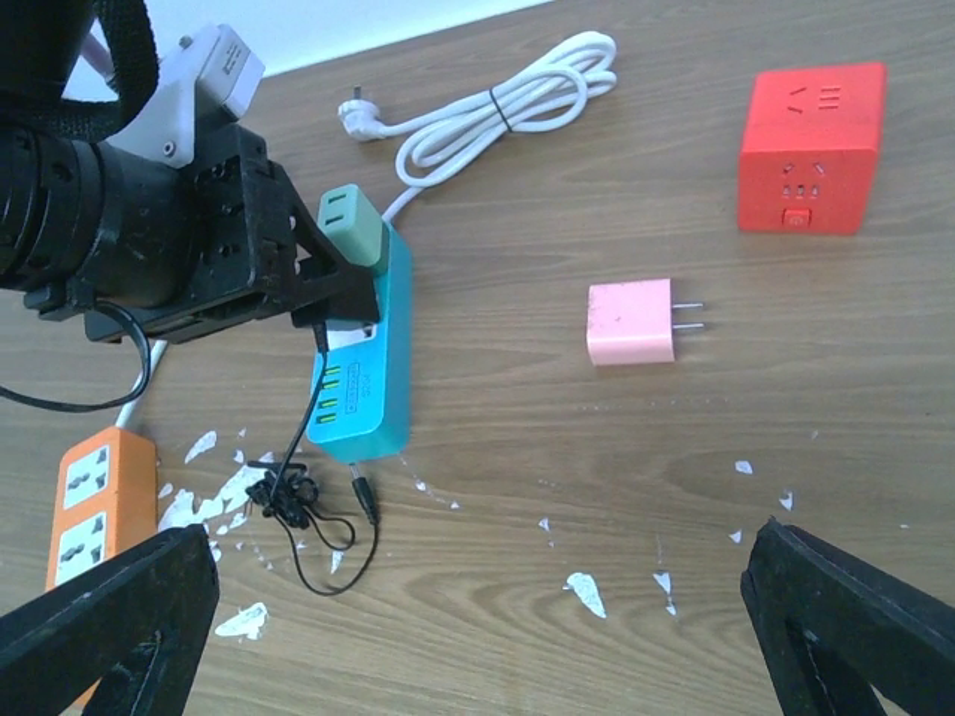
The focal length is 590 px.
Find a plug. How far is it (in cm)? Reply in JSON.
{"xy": [631, 327], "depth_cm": 29.1}
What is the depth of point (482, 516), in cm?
29.7
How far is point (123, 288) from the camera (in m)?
0.20
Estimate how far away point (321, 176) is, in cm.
50.2
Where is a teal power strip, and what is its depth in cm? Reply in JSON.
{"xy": [360, 424], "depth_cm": 31.7}
